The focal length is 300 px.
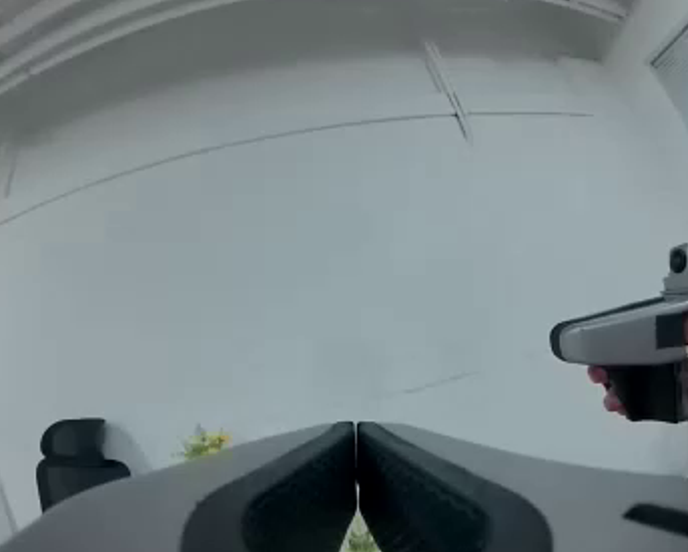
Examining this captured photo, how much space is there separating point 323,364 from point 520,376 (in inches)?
27.55

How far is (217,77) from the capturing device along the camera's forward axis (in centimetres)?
123.4

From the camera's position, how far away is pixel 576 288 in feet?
3.337

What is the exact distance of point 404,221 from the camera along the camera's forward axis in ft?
3.534

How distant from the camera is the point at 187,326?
1.007 m

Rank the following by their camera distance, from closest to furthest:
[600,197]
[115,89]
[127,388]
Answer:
[127,388] < [600,197] < [115,89]

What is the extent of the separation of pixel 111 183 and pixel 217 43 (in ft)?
2.933

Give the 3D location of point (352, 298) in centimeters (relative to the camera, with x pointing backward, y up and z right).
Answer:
(-102.3, -7.5, 2.7)

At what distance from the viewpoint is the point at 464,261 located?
104.5cm

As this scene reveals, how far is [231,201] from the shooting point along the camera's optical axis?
109.7cm

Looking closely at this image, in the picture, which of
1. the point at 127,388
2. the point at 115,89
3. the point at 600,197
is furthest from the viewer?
the point at 115,89

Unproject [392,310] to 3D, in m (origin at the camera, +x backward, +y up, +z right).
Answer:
(-1.013, -0.117, 0.163)

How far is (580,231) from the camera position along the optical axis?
106.7cm

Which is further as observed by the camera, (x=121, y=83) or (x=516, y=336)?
(x=121, y=83)

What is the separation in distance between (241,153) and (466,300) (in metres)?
1.029

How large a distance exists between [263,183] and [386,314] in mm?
666

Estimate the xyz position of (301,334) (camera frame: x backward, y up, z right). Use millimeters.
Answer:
(-1000, -195, -142)

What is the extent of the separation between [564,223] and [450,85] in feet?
2.652

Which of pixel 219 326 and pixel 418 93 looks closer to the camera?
pixel 219 326

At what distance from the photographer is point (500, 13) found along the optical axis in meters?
1.374

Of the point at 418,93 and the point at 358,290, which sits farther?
the point at 418,93

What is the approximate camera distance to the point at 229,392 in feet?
3.153

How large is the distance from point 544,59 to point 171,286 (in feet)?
7.159
